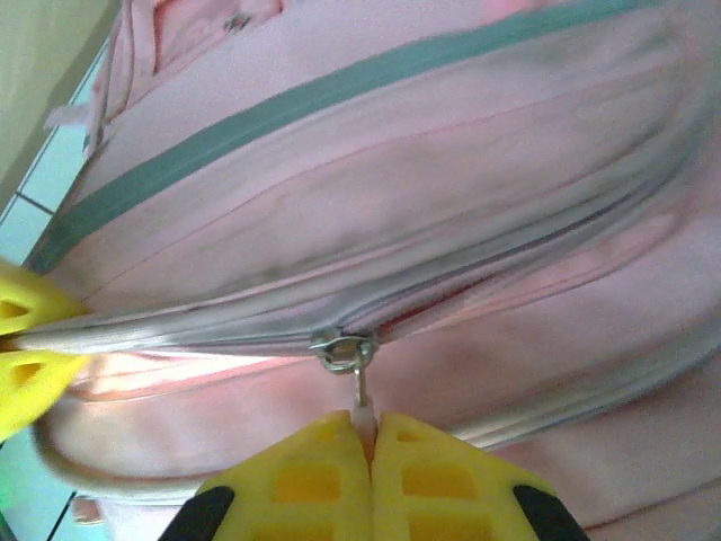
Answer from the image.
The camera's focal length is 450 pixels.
Pixel (563,264) is at a depth of 0.104 metres.
Relative to the camera, pixel (430,136) sits at a depth of 0.111 metres.
From the viewpoint of this photo, pixel (272,212) is 0.113 metres away.
The picture puts pixel (588,246) at a depth of 0.104 metres.
distance from pixel (272,212) to pixel (435,147) is roughly 0.044 metres
